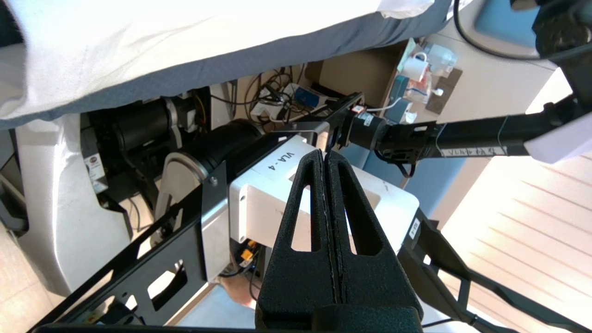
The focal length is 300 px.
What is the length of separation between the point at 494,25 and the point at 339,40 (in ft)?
4.061

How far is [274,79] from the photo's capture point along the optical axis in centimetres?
146.3

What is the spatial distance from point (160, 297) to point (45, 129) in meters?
0.332

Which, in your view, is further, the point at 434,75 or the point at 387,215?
the point at 434,75

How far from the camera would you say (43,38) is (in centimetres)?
10.3

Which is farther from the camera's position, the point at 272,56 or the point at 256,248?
the point at 256,248

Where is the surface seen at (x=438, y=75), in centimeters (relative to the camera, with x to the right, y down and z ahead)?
(67.7, -44.5, 144.0)

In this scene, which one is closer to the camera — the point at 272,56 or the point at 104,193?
the point at 272,56

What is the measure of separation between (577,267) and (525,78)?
3.426 feet

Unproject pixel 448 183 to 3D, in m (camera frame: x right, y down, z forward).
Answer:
(0.878, 0.087, 1.742)

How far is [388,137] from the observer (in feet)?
2.360

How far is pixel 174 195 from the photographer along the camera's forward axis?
1.928 ft

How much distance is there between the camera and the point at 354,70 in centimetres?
146.4

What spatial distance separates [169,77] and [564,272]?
215.9 cm

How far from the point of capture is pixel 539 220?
157.9cm

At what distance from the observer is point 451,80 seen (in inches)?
60.01

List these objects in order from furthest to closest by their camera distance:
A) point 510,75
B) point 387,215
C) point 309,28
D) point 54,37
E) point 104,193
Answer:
point 510,75 → point 104,193 → point 387,215 → point 309,28 → point 54,37

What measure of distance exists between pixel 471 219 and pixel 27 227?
1.955 meters

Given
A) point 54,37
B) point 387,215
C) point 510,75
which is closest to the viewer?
point 54,37

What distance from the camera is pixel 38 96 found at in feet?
0.389

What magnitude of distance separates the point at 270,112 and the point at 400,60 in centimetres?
63.3

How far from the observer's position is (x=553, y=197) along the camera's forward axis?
1.508m

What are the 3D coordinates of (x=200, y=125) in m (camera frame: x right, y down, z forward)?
(-0.267, -0.120, 0.845)
